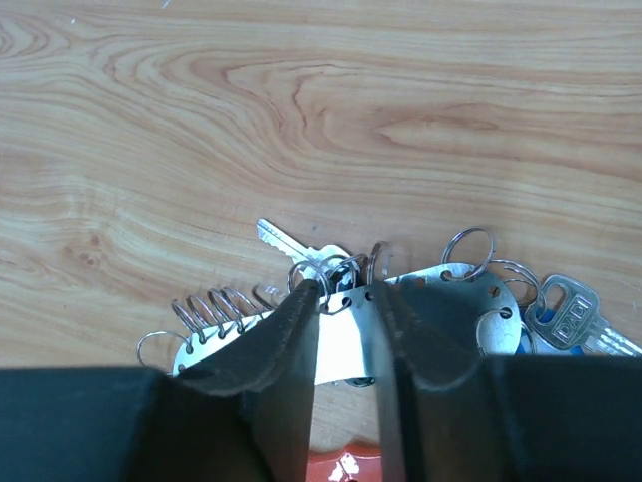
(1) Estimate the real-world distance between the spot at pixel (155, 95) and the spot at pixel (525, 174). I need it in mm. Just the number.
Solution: 181
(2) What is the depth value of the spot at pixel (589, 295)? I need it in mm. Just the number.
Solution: 145
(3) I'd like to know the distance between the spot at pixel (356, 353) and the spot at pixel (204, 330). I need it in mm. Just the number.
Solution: 74
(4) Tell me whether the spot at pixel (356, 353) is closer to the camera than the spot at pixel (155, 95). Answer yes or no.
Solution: yes
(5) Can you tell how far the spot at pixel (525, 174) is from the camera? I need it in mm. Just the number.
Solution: 157
